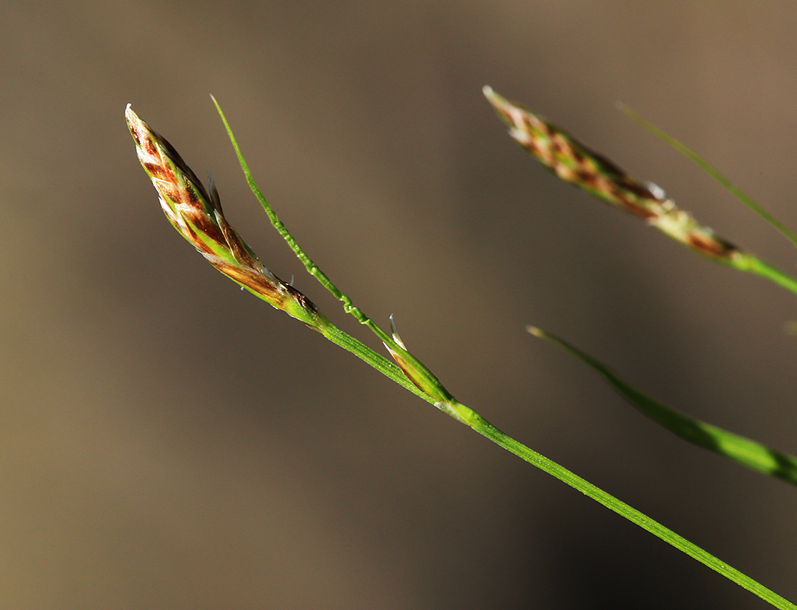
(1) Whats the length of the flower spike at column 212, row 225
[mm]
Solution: 13 mm.
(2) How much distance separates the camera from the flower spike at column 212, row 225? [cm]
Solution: 3.3 cm.
